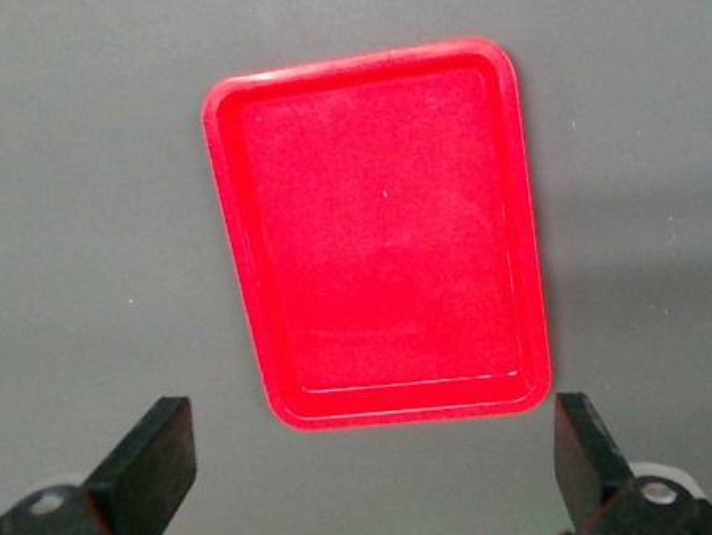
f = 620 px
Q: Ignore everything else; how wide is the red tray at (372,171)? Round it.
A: roughly 27 centimeters
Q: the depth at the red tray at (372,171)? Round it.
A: roughly 54 centimeters
